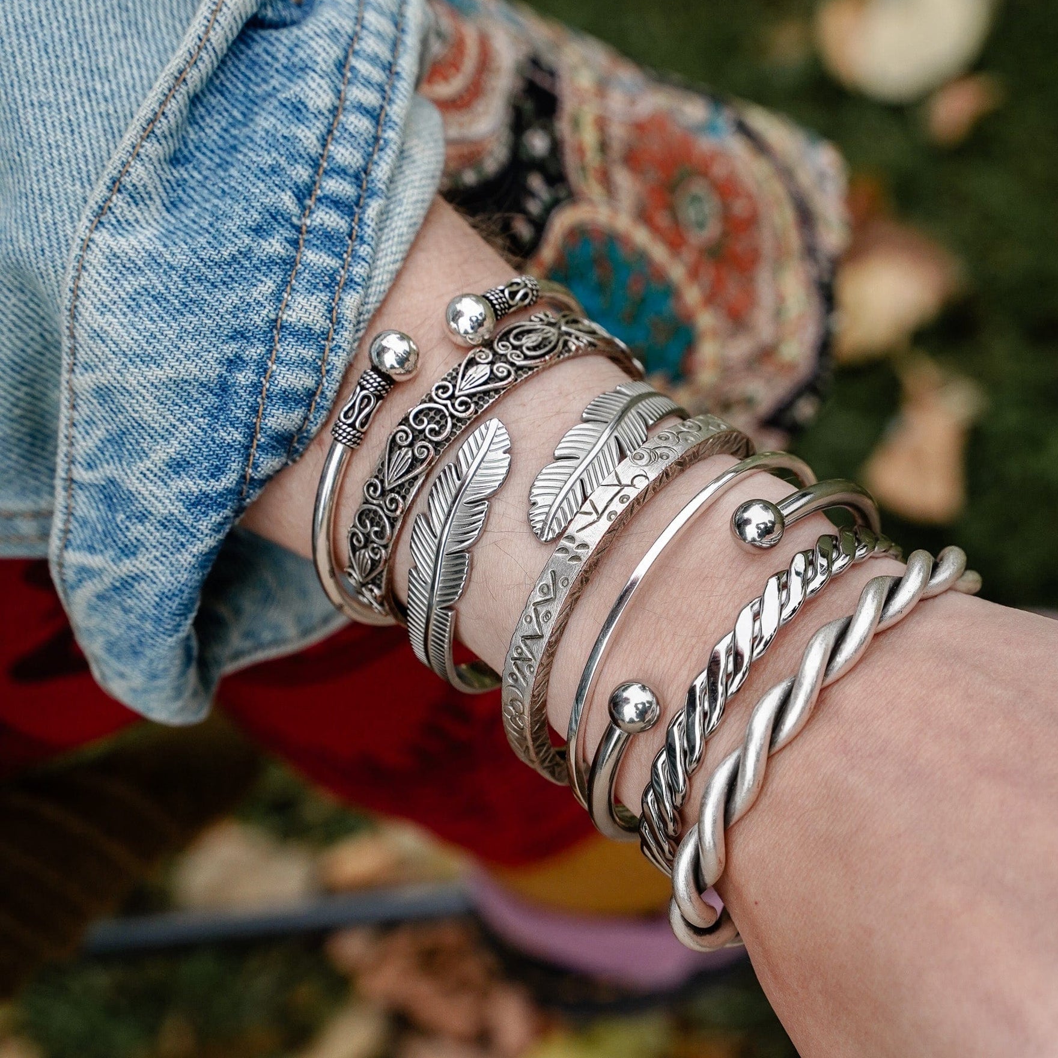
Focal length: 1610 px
Tell me the distance from the camera to the feather shaped cuff seen at x=453, y=551. Report lengths in centimetres. Tell me briefly. -> Approximately 23.4cm.
